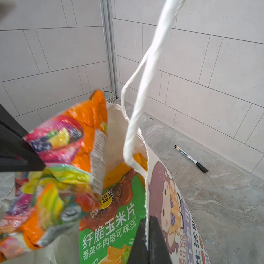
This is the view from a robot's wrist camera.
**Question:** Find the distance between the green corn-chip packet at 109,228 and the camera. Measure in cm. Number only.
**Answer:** 16.2

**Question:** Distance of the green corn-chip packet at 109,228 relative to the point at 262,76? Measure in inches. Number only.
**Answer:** 18.7

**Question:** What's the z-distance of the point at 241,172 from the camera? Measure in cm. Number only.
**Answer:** 44.4

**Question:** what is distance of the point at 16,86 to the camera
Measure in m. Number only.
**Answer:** 0.615

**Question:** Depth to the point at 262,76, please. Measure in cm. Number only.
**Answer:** 35.6

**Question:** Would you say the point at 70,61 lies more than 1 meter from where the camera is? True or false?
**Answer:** false

